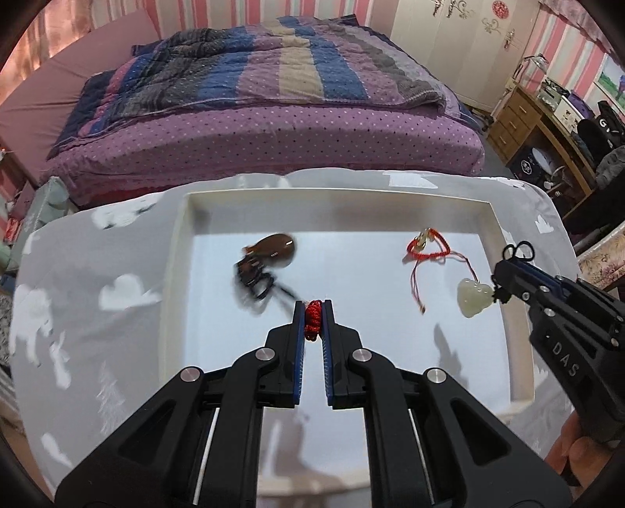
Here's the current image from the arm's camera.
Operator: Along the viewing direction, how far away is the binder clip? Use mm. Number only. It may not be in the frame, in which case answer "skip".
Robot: skip
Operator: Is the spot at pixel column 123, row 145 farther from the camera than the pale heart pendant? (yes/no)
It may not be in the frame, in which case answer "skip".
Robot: yes
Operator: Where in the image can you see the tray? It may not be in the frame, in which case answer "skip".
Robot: column 178, row 250
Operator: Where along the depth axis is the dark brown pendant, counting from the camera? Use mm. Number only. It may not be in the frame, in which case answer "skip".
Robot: 200
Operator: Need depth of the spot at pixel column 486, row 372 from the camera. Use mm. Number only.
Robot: 173
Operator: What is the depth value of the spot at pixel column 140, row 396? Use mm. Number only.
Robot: 138
